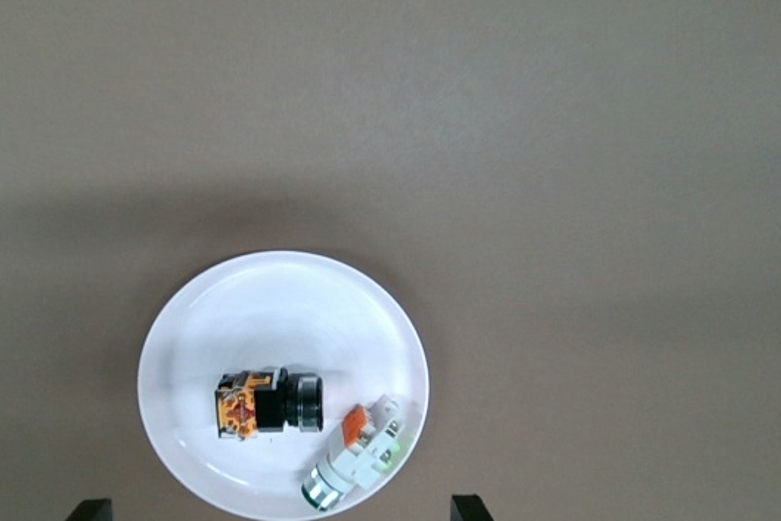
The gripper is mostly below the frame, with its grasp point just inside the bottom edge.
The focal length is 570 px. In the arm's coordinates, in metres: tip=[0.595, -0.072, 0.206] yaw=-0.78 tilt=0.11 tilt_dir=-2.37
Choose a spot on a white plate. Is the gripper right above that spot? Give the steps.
White plate: at (265, 310)
Where the gripper would land: (299, 318)
Offset right in the picture ≈ -0.022 m
Offset up in the picture ≈ 0.005 m
Picture right, in the arm's axes = (cos(yaw), sin(yaw)) = (cos(-0.78), sin(-0.78)) = (0.711, -0.703)
Picture up, in the arm's axes = (-sin(yaw), cos(yaw)) = (0.703, 0.711)
Move = offset right * picture right + offset up * picture up = -0.022 * (0.711, -0.703) + 0.005 * (0.703, 0.711) = (-0.012, 0.019) m
Target = tip + move = (0.595, -0.072) + (-0.012, 0.019) = (0.583, -0.053) m
Length of the move = sqrt((-0.012)^2 + 0.019^2) = 0.022 m
Lined up (within 0.02 m)? 0.022 >= 0.02, so no
